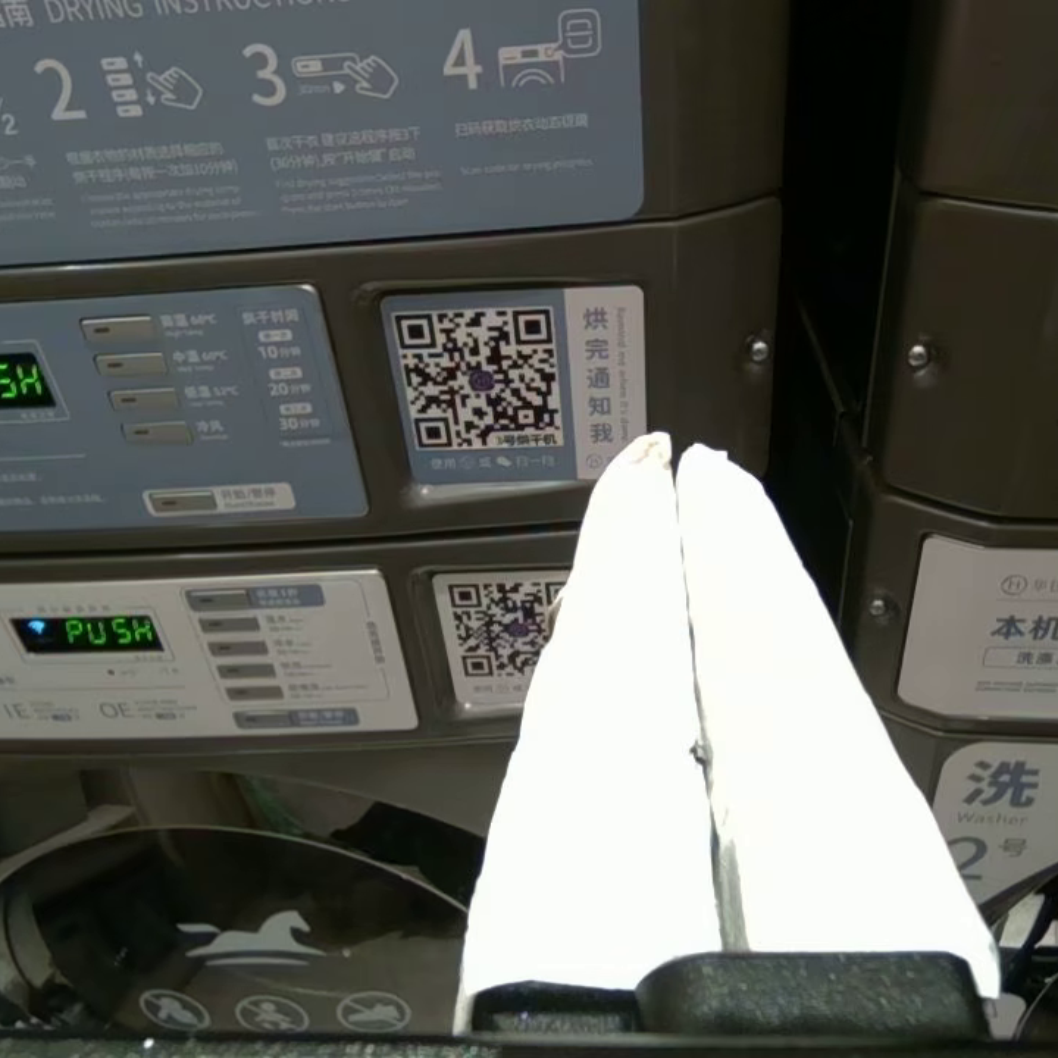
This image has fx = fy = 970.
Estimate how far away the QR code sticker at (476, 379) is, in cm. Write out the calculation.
Actual span ≈ 6.3 cm
Edge pixels: (404, 384), (559, 374)
Apparent span = √((559 - 404)² + (384 - 374)²) = 155 px
Depth = focal length × actual span / apparent span = 970 × 6.3 / 155 = 39.4 cm
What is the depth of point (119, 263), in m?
0.352
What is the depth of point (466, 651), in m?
0.478
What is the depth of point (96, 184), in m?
0.334
